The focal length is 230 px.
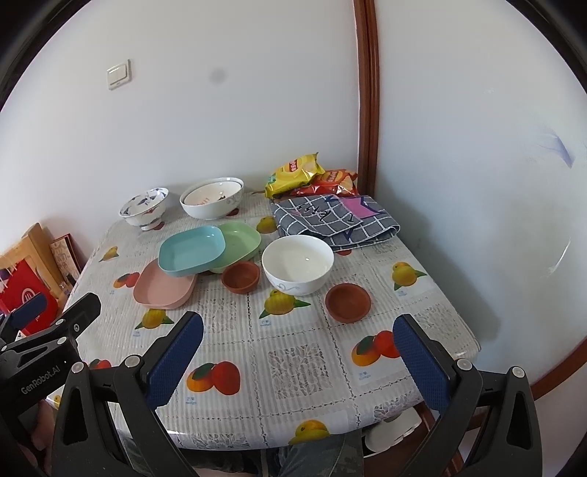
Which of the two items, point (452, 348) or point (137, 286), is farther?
point (137, 286)

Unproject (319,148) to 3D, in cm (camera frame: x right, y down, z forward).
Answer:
(7.4, -35.1, 72.2)

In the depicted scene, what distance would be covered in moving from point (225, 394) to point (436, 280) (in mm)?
575

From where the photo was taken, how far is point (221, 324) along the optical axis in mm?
342

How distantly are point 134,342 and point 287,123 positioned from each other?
720 mm

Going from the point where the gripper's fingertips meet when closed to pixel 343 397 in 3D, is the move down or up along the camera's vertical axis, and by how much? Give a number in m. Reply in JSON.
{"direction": "down", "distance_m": 0.156}

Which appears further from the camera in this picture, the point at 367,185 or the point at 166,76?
the point at 367,185

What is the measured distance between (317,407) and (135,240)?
2.087ft

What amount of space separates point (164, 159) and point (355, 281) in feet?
2.245

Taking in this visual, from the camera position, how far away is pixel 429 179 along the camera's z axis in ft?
1.634

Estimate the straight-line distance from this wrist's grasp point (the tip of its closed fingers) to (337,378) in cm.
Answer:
20.4

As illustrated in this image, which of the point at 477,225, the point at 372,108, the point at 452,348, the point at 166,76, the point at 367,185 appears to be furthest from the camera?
the point at 367,185

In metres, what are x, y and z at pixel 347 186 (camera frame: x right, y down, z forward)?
(0.137, -0.175, 0.593)

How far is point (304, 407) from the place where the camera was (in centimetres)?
24.0

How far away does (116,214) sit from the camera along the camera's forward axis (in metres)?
0.653

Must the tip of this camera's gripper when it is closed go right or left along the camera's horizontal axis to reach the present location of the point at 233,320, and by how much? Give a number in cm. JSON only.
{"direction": "left", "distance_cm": 10.7}

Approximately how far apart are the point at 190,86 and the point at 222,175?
32.8 cm

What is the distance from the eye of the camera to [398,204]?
66.6cm

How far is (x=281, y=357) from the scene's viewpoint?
0.299 m

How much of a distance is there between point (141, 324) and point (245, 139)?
0.599 m

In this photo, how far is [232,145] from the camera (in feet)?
2.130

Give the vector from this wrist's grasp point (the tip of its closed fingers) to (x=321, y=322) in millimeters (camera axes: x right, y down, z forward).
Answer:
(36, 77, 214)

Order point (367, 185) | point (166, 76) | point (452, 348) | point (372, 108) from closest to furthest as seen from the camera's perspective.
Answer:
point (452, 348) → point (166, 76) → point (372, 108) → point (367, 185)

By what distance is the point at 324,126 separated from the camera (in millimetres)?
679

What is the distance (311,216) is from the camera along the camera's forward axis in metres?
0.530

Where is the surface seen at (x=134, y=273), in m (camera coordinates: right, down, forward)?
(-0.396, 0.056, 0.441)

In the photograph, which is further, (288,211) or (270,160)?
(270,160)
